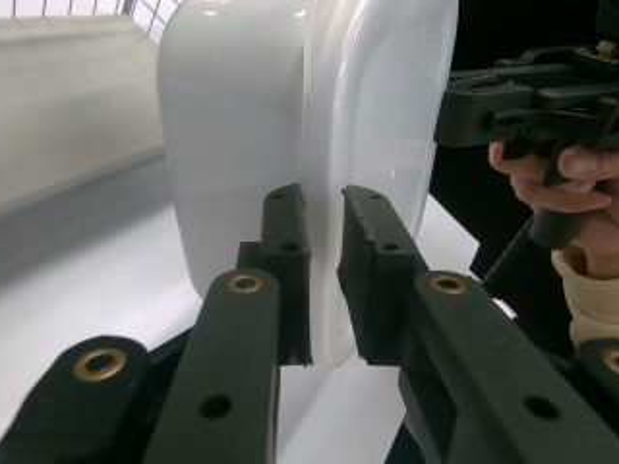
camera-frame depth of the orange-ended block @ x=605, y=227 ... not in the image
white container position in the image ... x=310, y=145
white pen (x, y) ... no white pen visible
